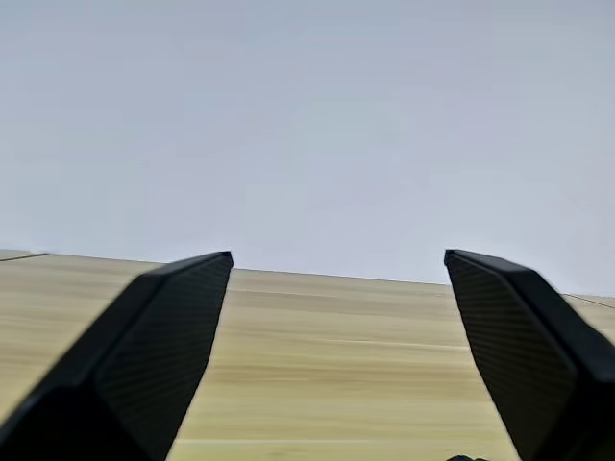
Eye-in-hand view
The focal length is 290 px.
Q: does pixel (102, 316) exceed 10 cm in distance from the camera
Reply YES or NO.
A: NO
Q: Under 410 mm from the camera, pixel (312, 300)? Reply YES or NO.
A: NO
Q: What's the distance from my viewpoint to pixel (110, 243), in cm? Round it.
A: 59 cm
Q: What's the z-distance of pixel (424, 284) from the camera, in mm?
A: 691 mm
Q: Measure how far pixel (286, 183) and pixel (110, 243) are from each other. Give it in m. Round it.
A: 0.37 m
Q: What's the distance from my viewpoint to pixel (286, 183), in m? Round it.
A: 0.58 m
